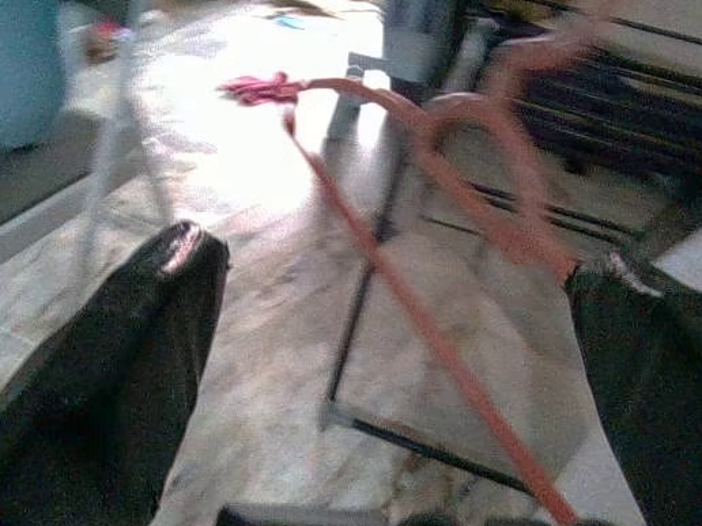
Q1. How far away does pixel [268, 454] sit from the point where this was shot? Report lengths in cm. Return JSON.
A1. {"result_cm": 82.6}

Q2. How far away does pixel [653, 311] sit from the point where this was shot? Report lengths in cm. Return JSON.
A2. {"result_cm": 7.7}

Q3. How far away does pixel [616, 394] sit from the point where this was shot? Report lengths in cm. Return JSON.
A3. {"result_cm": 8.7}

Q4. How far away does pixel [18, 209] sit from the point where this was shot? Report lengths in cm. Return JSON.
A4. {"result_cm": 60.3}

